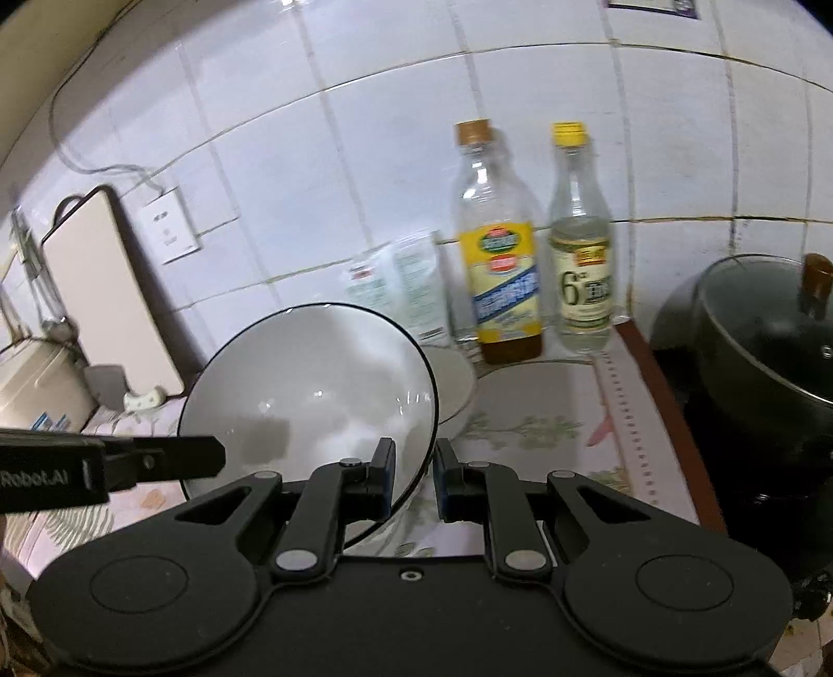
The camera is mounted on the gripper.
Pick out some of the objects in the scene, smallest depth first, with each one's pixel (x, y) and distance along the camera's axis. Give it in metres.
- clear vinegar bottle: [580, 237], 0.337 m
- yellow label bottle: [496, 239], 0.349 m
- white plastic packet: [401, 280], 0.426 m
- white wall socket: [168, 233], 0.444 m
- white cutting board: [87, 261], 0.459 m

